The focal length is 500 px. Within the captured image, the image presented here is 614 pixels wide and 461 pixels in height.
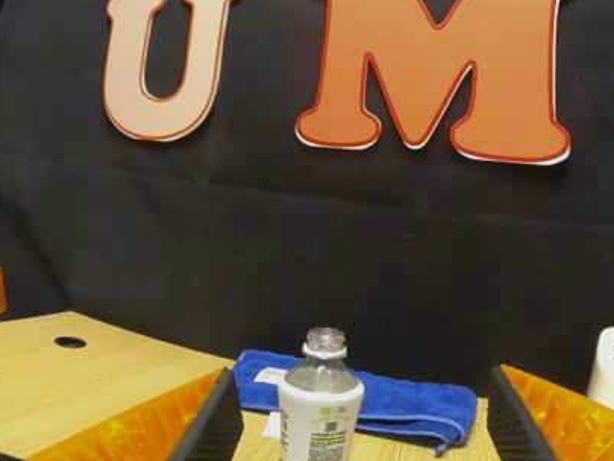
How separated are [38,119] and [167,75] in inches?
10.47

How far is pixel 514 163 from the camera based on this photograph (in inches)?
19.29

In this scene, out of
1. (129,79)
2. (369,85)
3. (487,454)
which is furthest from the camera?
(129,79)

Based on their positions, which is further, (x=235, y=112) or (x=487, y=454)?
(x=235, y=112)

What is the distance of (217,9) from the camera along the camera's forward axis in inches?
23.74

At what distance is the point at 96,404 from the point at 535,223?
0.533 meters

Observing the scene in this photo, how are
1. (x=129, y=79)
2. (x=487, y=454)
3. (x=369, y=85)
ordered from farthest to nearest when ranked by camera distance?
(x=129, y=79), (x=369, y=85), (x=487, y=454)

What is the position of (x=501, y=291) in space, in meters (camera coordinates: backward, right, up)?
(-0.517, 0.218, -0.085)

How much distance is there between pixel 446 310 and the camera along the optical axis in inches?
21.30

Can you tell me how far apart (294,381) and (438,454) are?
24.2cm

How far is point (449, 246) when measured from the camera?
0.530 m

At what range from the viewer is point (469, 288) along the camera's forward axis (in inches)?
20.83

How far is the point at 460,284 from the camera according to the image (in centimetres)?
53.2

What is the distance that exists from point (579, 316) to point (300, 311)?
33.7 cm

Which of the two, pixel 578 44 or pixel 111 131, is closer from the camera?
pixel 578 44

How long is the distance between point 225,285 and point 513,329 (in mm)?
369

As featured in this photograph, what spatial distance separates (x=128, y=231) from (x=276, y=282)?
0.249 metres

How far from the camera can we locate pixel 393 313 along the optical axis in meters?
0.562

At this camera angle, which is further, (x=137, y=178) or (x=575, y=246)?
(x=137, y=178)

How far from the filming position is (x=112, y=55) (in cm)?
67.0

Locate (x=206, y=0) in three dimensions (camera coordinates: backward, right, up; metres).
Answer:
(-0.608, -0.152, 0.365)

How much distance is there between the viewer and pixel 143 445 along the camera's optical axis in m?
0.106

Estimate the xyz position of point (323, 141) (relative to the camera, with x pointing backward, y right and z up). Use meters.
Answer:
(-0.562, 0.019, 0.119)
